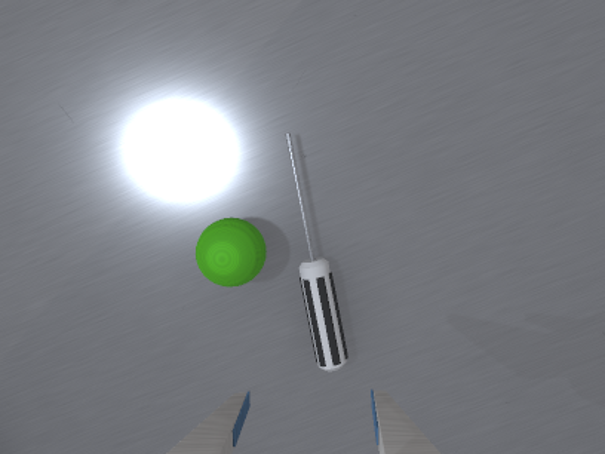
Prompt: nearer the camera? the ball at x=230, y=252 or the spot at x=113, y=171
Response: the ball at x=230, y=252

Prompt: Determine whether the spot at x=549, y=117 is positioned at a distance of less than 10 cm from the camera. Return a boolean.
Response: false

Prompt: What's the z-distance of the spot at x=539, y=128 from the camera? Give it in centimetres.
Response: 27.6 cm

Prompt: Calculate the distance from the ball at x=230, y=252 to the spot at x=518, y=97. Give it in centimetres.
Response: 20.3 cm

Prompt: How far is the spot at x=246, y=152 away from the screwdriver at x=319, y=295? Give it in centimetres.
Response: 10.4 cm

